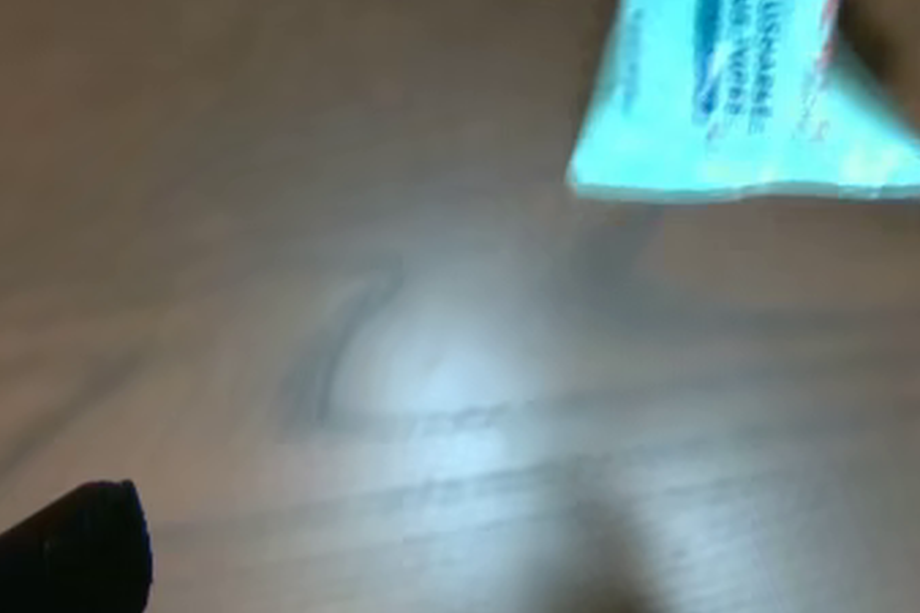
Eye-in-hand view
### Which side of centre would the blue packet at (744, 110) appear on in a copy of this photo wrongly mirrored left-to-right twice, right or left?
Right

### To retreat from the blue packet at (744, 110), should a gripper at the image's centre head right or left in the picture?
Left

